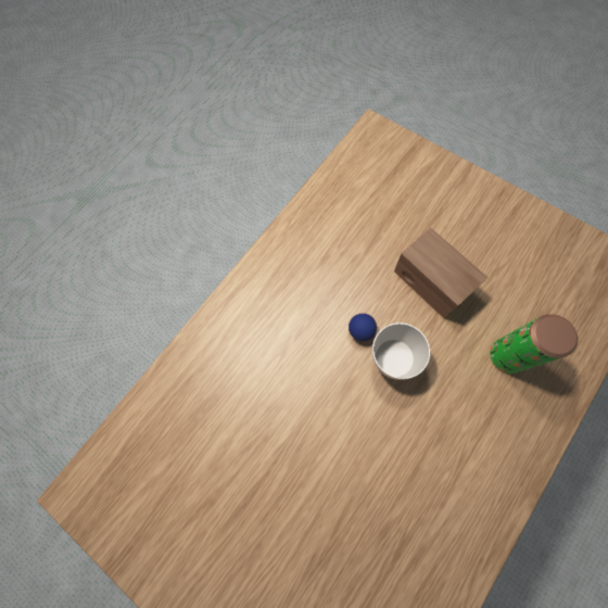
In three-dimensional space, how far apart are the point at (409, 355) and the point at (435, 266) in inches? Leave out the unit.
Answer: 5
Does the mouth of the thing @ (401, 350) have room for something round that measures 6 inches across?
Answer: no
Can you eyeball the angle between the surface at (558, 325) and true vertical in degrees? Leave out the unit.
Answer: 89
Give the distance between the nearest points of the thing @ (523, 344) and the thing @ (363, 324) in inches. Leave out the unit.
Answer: 7
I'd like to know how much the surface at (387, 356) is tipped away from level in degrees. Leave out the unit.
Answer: 0
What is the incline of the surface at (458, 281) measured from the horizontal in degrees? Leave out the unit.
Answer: 0
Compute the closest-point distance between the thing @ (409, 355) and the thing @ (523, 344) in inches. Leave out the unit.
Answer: 4
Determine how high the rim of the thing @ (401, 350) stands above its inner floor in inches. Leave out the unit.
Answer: 2
